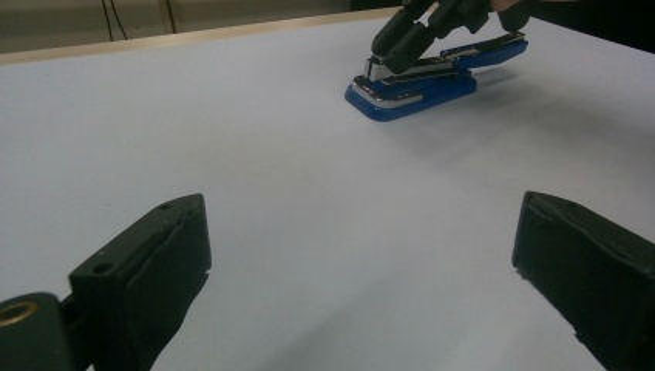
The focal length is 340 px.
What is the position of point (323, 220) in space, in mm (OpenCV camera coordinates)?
(-2, 20, 198)

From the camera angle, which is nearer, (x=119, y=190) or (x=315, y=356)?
(x=315, y=356)

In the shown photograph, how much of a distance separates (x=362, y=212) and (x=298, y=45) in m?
0.27

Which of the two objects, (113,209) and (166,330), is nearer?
(166,330)

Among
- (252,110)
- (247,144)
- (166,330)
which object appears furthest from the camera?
(252,110)

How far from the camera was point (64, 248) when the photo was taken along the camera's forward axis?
17.1 cm

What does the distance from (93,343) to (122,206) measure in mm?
155

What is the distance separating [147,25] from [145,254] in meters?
1.51

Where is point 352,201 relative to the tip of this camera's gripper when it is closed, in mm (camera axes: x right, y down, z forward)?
(6, 3, 98)

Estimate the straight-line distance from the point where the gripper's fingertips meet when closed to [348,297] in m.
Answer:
0.07

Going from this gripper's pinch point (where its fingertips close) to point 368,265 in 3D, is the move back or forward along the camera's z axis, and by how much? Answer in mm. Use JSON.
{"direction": "forward", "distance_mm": 64}

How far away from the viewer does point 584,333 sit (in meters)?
0.07

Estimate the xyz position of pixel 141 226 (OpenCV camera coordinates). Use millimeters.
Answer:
(-42, 9, 74)

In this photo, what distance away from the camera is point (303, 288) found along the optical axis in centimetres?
16.5

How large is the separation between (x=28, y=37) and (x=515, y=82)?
1.41m

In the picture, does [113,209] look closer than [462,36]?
Yes

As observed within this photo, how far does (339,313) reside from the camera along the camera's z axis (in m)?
0.16

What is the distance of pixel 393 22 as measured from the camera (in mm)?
285

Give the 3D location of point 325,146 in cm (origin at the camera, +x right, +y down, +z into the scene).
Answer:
(-0.2, -3.0, 25.2)

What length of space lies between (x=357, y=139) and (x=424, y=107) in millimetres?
82

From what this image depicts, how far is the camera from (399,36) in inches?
11.04

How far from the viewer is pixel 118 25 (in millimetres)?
1189

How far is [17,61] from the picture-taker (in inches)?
14.00

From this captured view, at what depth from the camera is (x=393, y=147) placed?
257 millimetres

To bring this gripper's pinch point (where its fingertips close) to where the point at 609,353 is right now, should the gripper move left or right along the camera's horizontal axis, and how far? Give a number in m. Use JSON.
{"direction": "right", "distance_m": 0.047}

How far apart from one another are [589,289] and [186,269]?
90mm

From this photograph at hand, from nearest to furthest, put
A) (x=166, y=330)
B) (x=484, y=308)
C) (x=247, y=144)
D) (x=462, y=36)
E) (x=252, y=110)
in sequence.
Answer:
(x=166, y=330)
(x=484, y=308)
(x=247, y=144)
(x=252, y=110)
(x=462, y=36)
